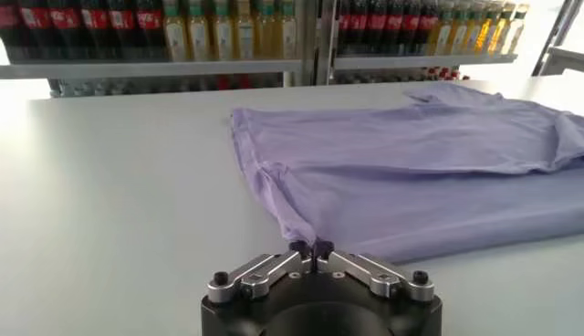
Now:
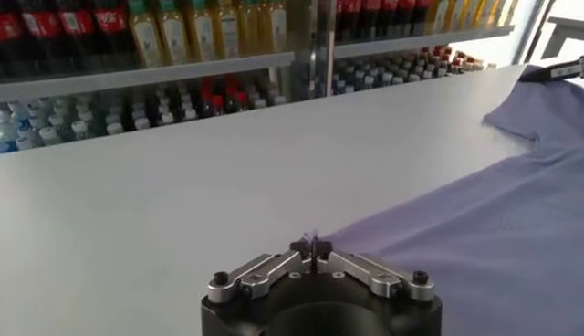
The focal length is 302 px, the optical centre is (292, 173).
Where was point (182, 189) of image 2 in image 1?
[171, 127]
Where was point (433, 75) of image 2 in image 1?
hidden
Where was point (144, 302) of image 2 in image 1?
[128, 176]
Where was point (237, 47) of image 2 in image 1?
[251, 51]
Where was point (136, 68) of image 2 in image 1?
[164, 61]
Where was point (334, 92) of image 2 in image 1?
hidden
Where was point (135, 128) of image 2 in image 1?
hidden
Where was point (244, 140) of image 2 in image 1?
[226, 106]
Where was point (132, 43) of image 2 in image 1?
[163, 40]
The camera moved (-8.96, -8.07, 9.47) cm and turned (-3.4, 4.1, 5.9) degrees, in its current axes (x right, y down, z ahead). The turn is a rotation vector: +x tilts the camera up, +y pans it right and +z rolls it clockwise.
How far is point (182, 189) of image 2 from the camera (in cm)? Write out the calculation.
Same point in image 1: (171, 127)
Lens distortion: small
Corrected for the turn = (171, 127) rotated by (3.4, -4.1, -5.9) degrees = (139, 121)
Disparity in y = 121 - 189 = -68 px
Pixels from centre = 121 - 173 = -52 px
Depth = (focal length * move down - pixels from centre * move ahead) / disparity = (302 * (-8.07) - (-52) * 9.47) / (-68) = (-2437.14 - (-492.44)) / (-68) = -1944.7 / (-68) = 28.6 cm
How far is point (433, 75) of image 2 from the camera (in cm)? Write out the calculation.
Same point in image 1: hidden, so can't triangulate
Depth ≈ 121.3 cm
